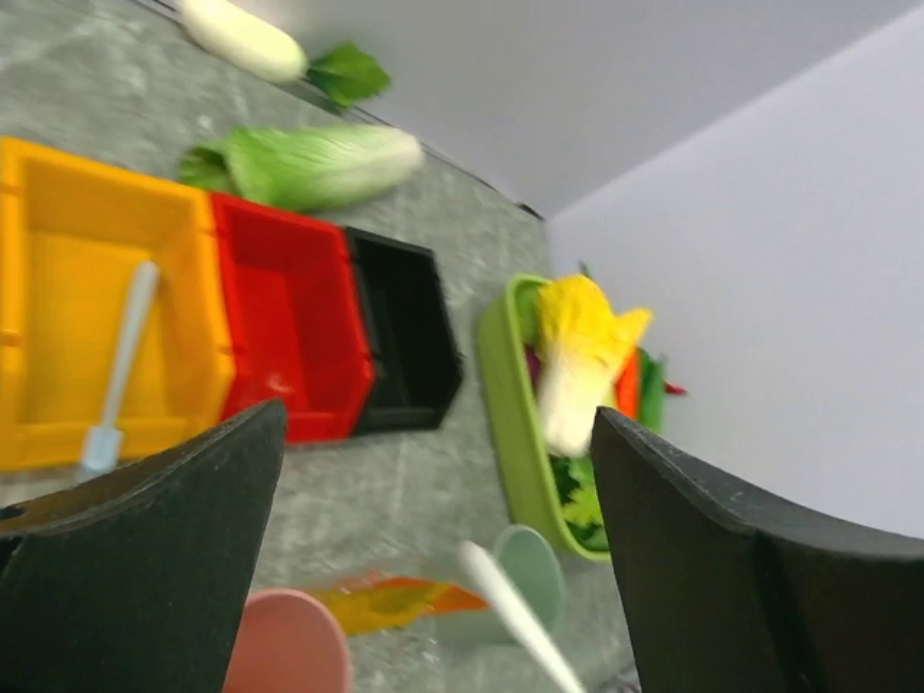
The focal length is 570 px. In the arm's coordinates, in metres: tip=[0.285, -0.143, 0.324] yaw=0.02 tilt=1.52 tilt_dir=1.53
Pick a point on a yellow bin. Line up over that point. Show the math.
Yellow bin: pixel (81, 220)
Spot straight below the gripper: (50, 586)
Error right in the picture: about -0.077 m, ignoring height (the point only appears right of the landing spot because of the viewpoint)
Error up in the picture: about 0.218 m
Picture right, in the arm's axes = (cos(yaw), sin(yaw)) = (cos(0.02), sin(0.02)) = (1.000, 0.020)
Picture up, in the arm's axes = (-sin(yaw), cos(yaw)) = (-0.020, 1.000)
Move = error right * picture right + error up * picture up = -0.077 * (1.000, 0.020) + 0.218 * (-0.020, 1.000) = (-0.081, 0.216) m
Goal = tip + move = (0.285, -0.143) + (-0.081, 0.216) = (0.204, 0.073) m
Distance to move = sqrt((-0.081)^2 + 0.216^2) = 0.231 m
Lined up before moving (within 0.02 m)? 0.231 >= 0.02, so no
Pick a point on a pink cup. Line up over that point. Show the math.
Pink cup: pixel (290, 646)
Spot straight below the gripper: (50, 586)
Error right in the picture: about 0.102 m
Error up in the picture: about -0.027 m
Picture right, in the arm's axes = (cos(yaw), sin(yaw)) = (cos(0.02), sin(0.02)) = (1.000, 0.020)
Picture up, in the arm's axes = (-sin(yaw), cos(yaw)) = (-0.020, 1.000)
Move = error right * picture right + error up * picture up = 0.102 * (1.000, 0.020) + (-0.027) * (-0.020, 1.000) = (0.103, -0.025) m
Goal = tip + move = (0.285, -0.143) + (0.103, -0.025) = (0.388, -0.168) m
Distance to move = sqrt(0.103^2 + (-0.025)^2) = 0.106 m
Lined up before moving (within 0.02 m)? 0.106 >= 0.02, so no
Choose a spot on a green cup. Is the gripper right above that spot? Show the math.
Green cup: pixel (524, 555)
Spot straight below the gripper: (50, 586)
Error right in the picture: about 0.302 m
Error up in the picture: about 0.062 m
Picture right, in the arm's axes = (cos(yaw), sin(yaw)) = (cos(0.02), sin(0.02)) = (1.000, 0.020)
Picture up, in the arm's axes = (-sin(yaw), cos(yaw)) = (-0.020, 1.000)
Move = error right * picture right + error up * picture up = 0.302 * (1.000, 0.020) + 0.062 * (-0.020, 1.000) = (0.301, 0.068) m
Goal = tip + move = (0.285, -0.143) + (0.301, 0.068) = (0.586, -0.075) m
Distance to move = sqrt(0.301^2 + 0.068^2) = 0.309 m
Lined up (within 0.02 m)? 0.309 >= 0.02, so no
